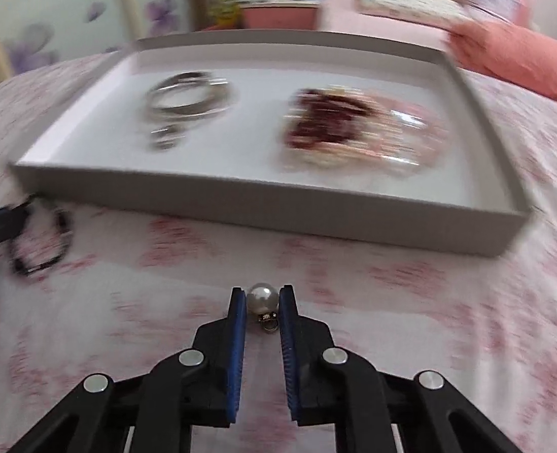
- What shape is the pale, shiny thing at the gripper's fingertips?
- Its main part is round, like a little ball.
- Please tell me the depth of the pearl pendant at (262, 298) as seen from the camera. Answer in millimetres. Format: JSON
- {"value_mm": 119}
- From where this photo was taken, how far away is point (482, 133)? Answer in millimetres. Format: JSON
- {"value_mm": 171}
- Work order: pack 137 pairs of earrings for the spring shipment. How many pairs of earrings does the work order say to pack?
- 137 pairs
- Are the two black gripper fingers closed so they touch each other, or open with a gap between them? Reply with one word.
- Open
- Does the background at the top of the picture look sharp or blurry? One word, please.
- Blurry
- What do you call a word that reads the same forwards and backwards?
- A palindrome
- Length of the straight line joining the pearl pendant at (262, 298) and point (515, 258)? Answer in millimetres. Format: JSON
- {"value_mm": 140}
